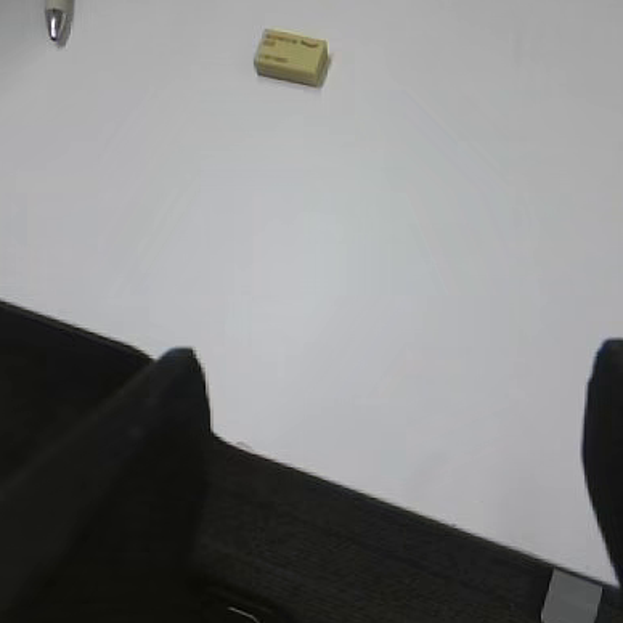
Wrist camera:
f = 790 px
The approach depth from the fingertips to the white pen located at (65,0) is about 13 in.
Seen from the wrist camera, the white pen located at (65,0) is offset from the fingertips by 6 in to the left.
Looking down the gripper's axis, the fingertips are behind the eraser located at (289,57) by 11 in.
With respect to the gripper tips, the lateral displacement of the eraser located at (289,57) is 2 in to the left.
